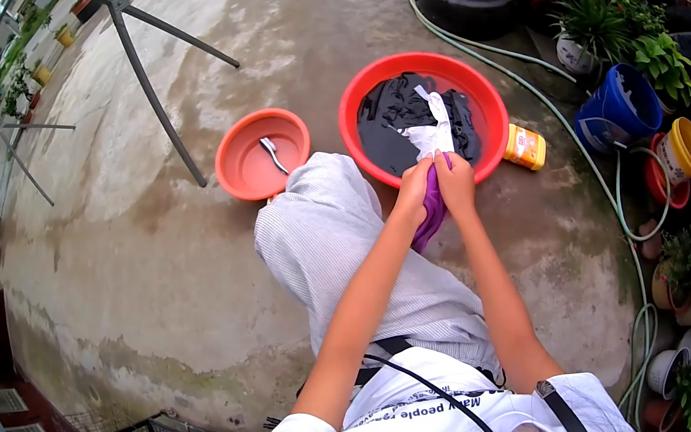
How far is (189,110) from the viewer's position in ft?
4.18

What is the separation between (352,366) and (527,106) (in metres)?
1.23

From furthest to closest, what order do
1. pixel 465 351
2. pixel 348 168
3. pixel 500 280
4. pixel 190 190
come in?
pixel 190 190 > pixel 348 168 > pixel 465 351 > pixel 500 280

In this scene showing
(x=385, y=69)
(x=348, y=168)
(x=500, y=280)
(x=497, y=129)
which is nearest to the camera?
(x=500, y=280)

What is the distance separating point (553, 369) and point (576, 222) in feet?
3.00

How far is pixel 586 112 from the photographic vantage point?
2.790 ft

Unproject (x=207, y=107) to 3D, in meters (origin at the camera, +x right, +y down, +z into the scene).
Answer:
(-0.708, -0.538, 1.266)

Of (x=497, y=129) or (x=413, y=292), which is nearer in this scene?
(x=413, y=292)

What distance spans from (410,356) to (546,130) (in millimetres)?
1112

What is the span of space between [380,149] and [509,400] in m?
0.88

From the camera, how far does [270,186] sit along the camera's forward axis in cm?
98.9

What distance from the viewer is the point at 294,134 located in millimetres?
1080

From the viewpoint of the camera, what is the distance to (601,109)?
727 mm

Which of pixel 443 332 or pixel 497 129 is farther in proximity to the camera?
pixel 497 129

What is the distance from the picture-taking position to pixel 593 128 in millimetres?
810

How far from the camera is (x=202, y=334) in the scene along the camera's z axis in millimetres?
984

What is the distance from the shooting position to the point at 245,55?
4.471 feet

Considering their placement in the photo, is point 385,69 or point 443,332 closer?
point 443,332

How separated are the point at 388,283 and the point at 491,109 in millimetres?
806

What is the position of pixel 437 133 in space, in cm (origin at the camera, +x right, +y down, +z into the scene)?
(31.9, -28.8, 94.2)

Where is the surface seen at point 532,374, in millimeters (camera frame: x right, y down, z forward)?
(226, 199, 259)

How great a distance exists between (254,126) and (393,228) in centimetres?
84.2

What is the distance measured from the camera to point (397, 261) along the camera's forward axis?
0.39 m
